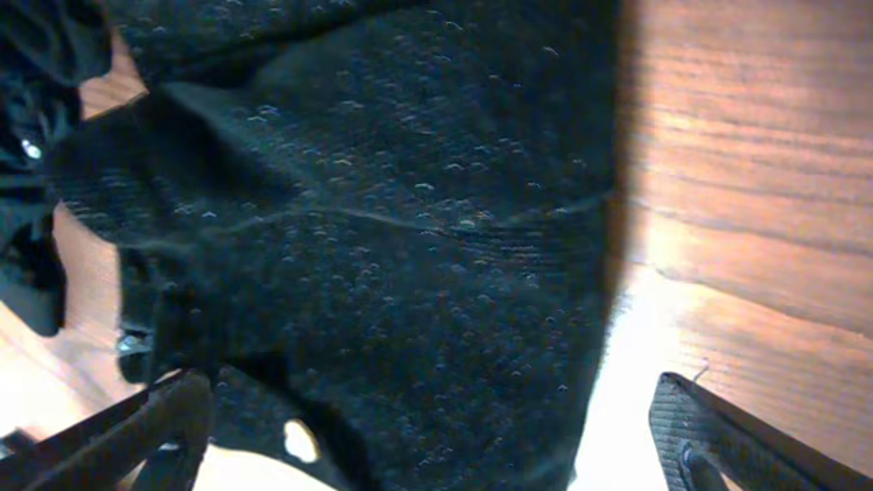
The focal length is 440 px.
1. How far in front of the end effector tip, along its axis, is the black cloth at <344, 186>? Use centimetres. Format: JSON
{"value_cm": 11.2}
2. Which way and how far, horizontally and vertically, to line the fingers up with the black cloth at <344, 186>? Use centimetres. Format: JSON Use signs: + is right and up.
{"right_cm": -3.9, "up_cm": 1.4}
